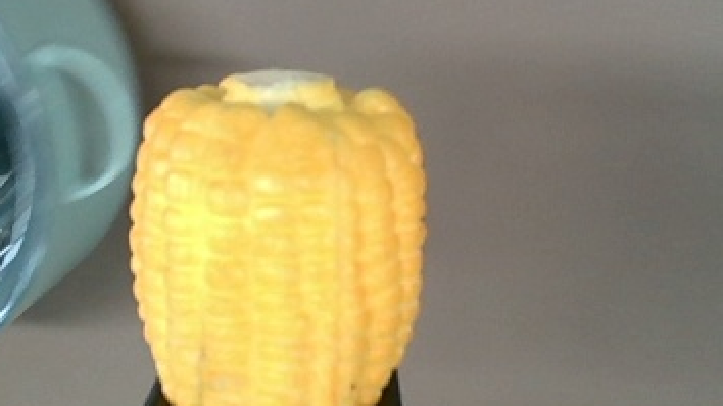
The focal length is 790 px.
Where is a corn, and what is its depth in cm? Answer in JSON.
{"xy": [276, 239], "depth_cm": 11.9}
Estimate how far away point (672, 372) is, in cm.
49.0
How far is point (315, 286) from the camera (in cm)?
12.1
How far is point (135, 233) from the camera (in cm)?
13.1
